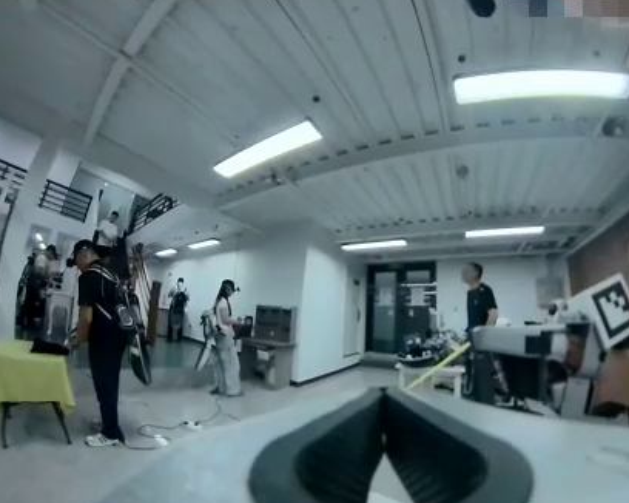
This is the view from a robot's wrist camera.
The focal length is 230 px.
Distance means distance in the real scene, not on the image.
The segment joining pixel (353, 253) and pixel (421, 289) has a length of 1.81 metres.
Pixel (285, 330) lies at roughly 3.88 metres from the camera.
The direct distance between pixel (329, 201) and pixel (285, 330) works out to 2.28 metres.
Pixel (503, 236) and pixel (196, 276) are 7.22 metres apart.
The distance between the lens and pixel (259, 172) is 3.18 metres.
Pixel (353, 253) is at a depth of 5.47 metres.
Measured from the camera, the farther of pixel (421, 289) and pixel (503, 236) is pixel (421, 289).
